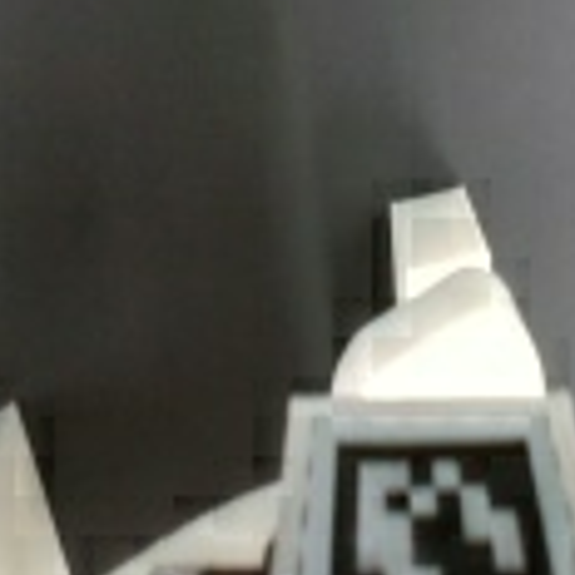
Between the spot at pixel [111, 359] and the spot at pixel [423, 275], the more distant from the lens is the spot at pixel [111, 359].
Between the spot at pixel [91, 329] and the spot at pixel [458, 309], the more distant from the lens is the spot at pixel [91, 329].
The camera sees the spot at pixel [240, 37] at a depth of 201 millimetres.
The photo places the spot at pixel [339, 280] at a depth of 215 millimetres.
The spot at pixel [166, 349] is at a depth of 219 millimetres.
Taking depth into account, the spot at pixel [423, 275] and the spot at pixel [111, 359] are 88 millimetres apart.
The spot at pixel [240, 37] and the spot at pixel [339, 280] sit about 46 millimetres from each other.
